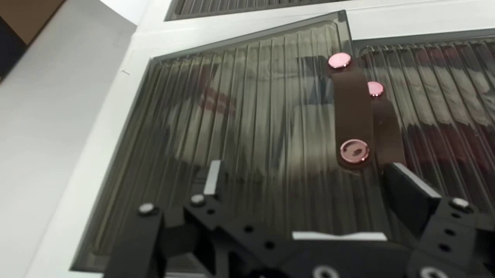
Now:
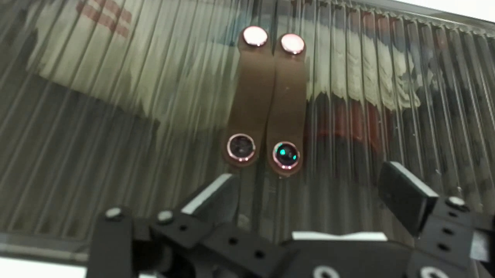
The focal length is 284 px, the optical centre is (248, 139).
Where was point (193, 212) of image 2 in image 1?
on the gripper
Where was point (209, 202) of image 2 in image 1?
on the gripper
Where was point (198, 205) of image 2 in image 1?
on the gripper
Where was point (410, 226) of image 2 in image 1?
on the gripper
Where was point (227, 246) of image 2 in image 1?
on the gripper
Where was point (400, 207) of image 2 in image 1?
on the gripper
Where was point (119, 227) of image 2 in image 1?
on the gripper
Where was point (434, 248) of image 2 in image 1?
on the gripper
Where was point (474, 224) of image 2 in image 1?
on the gripper
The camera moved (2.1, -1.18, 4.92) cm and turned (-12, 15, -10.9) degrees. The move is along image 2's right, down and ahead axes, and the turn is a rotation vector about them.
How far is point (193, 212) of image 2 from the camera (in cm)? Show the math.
Match in image 1: it moves with the camera, so can't triangulate
Depth: about 10.9 cm
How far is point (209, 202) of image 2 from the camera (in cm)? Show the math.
Match in image 1: it moves with the camera, so can't triangulate
Depth: about 11.7 cm
